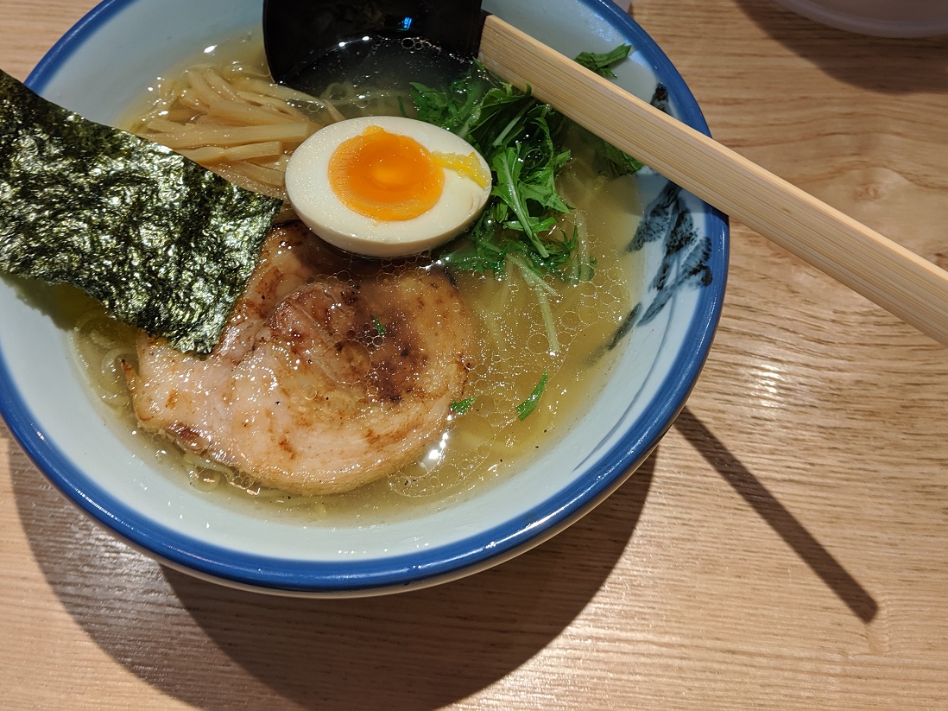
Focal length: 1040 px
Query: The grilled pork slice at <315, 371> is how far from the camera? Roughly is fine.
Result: The camera is 294 mm from the grilled pork slice at <315, 371>.
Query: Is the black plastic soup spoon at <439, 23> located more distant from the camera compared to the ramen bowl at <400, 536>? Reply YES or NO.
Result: YES
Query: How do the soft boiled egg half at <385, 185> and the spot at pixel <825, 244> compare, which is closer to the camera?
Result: the spot at pixel <825, 244>
